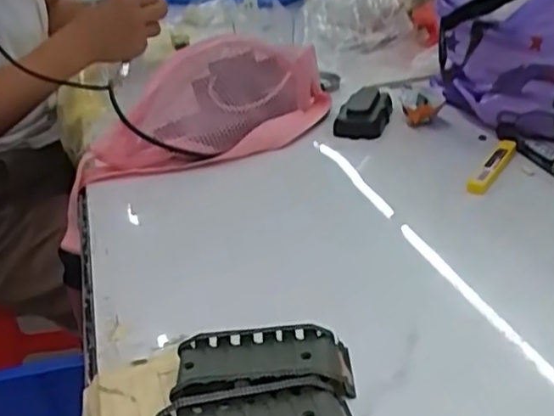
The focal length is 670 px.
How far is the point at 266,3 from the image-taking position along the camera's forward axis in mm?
1132

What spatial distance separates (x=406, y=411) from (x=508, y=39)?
0.420 meters

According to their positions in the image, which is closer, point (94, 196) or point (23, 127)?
point (94, 196)

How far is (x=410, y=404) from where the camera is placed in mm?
354

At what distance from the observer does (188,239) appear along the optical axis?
618 mm

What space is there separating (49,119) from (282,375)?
71.9 centimetres

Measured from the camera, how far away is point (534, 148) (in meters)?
0.610

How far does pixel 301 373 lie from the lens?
357 mm

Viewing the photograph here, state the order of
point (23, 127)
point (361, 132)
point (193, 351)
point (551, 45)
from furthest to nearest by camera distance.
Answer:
1. point (23, 127)
2. point (361, 132)
3. point (551, 45)
4. point (193, 351)

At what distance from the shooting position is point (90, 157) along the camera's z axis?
641mm

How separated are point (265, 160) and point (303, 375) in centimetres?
33.2

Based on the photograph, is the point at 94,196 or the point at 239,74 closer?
the point at 94,196

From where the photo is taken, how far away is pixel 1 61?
80.9cm

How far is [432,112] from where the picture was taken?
0.714 meters

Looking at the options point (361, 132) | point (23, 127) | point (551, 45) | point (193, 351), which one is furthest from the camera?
point (23, 127)

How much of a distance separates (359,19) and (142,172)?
0.501 m

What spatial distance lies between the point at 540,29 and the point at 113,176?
1.404 ft

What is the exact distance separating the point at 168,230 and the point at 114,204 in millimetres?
58

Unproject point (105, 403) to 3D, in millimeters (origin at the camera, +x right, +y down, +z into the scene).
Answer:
(-95, 108, 369)

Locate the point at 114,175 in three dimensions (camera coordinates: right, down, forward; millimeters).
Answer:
(-158, -32, 648)

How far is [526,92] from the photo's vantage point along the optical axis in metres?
0.646

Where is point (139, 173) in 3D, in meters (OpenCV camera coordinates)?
(-0.132, -0.033, 0.644)

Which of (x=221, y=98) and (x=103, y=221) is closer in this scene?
(x=103, y=221)
